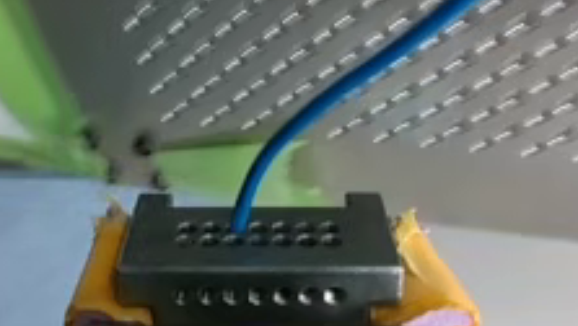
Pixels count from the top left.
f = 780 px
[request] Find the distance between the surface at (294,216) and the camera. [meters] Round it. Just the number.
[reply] 0.12
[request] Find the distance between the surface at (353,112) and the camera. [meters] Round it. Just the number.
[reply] 0.34
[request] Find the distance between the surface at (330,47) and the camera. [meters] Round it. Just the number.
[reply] 0.31
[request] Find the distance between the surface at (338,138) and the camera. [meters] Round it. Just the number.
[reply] 0.36
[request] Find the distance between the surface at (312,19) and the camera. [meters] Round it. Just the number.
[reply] 0.30
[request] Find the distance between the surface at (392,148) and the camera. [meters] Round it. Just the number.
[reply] 0.35
